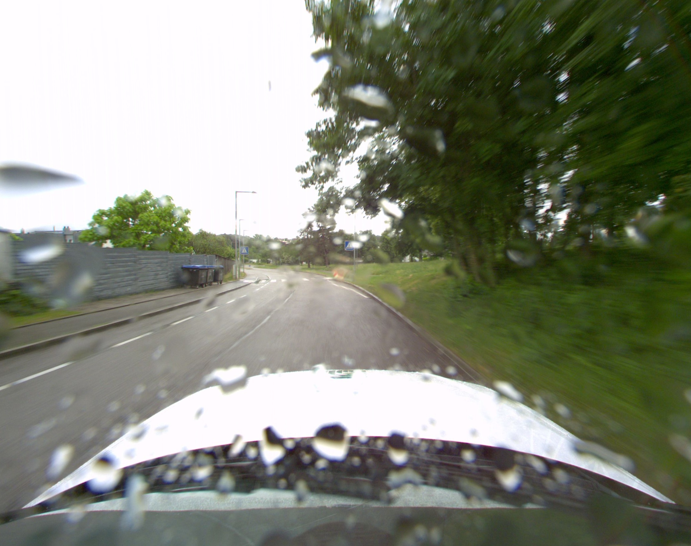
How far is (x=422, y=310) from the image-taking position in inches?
315

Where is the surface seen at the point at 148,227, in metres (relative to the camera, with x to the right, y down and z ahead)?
(-13.28, -3.05, 19.00)

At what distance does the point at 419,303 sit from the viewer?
913 centimetres

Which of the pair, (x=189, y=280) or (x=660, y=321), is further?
(x=189, y=280)

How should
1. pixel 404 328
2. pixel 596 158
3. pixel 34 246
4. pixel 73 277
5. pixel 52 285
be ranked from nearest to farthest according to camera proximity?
1. pixel 596 158
2. pixel 404 328
3. pixel 34 246
4. pixel 52 285
5. pixel 73 277

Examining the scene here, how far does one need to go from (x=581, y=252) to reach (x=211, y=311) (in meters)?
11.1

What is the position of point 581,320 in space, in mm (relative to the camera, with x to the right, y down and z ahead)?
(3352, 660, 4240)

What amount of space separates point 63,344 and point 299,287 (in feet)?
40.9

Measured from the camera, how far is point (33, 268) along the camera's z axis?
828cm

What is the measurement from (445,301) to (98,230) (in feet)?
76.6

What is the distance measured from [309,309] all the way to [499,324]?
17.9 feet

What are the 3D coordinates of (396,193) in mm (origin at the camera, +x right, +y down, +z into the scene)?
(1272, -1947, 7143)

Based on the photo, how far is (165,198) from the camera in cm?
2153

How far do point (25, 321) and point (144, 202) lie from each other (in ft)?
53.2

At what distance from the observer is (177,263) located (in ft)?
53.6

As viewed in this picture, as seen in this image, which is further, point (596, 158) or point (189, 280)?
point (189, 280)

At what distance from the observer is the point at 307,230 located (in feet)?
258

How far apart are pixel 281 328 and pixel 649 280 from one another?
6.46m

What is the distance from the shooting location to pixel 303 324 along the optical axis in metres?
7.29

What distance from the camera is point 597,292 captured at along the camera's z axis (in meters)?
5.04

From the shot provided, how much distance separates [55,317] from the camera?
7.54 metres

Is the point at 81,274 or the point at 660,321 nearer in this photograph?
the point at 660,321

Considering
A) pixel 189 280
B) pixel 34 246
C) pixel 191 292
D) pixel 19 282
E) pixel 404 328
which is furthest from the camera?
pixel 189 280
